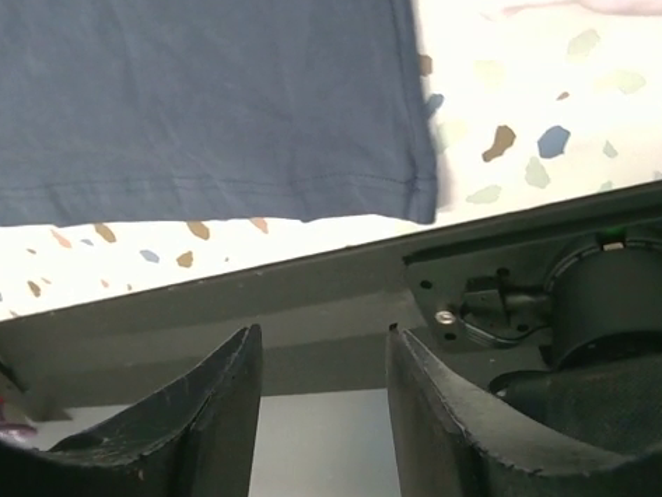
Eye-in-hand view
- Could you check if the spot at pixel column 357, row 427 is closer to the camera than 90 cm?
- Yes.
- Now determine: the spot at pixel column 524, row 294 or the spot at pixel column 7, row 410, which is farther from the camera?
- The spot at pixel column 7, row 410.
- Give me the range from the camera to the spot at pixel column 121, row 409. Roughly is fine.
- 49 cm.
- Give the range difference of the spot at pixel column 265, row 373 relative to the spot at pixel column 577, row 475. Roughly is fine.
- 35 cm.
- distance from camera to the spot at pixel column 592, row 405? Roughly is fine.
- 16 cm.
